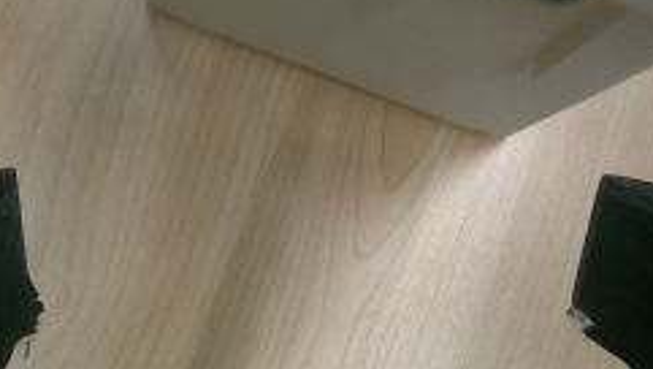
Relative to the camera, the point at (x=50, y=264) sits at a depth of 0.200m.
In this image, the depth of the point at (x=226, y=302) is roughly 0.208m.
Measured from the camera, the point at (x=272, y=50) is 0.219m away.
The distance between the camera and the point at (x=161, y=310) comes out to 0.204m.
Seen from the camera, the point at (x=312, y=367) lies at a depth of 0.209m.
